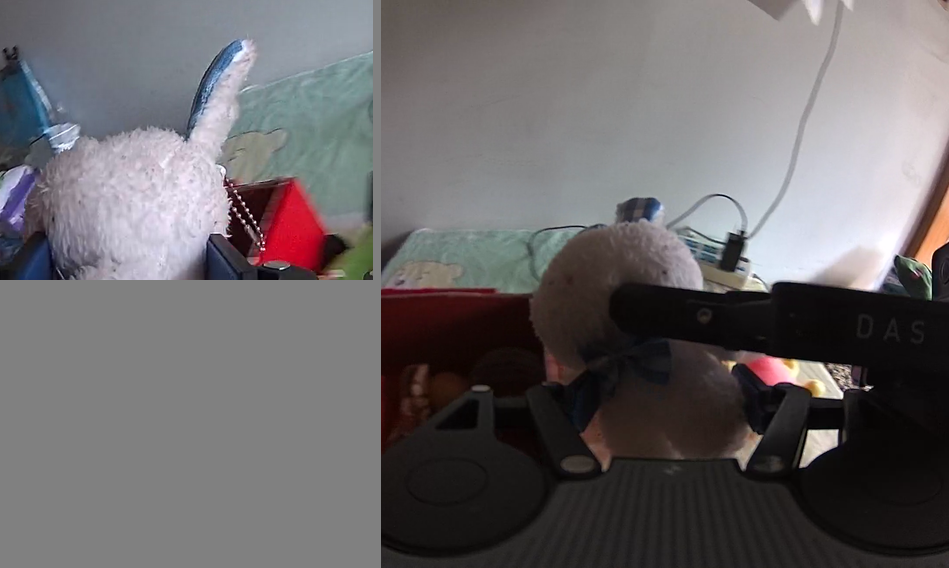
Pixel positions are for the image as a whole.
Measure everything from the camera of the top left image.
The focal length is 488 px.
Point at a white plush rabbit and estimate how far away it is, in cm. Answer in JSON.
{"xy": [128, 212], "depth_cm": 12.0}
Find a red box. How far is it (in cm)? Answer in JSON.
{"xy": [285, 224], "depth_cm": 28.3}
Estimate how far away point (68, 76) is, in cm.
101.8
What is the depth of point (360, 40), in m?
0.613
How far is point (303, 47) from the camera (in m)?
0.676
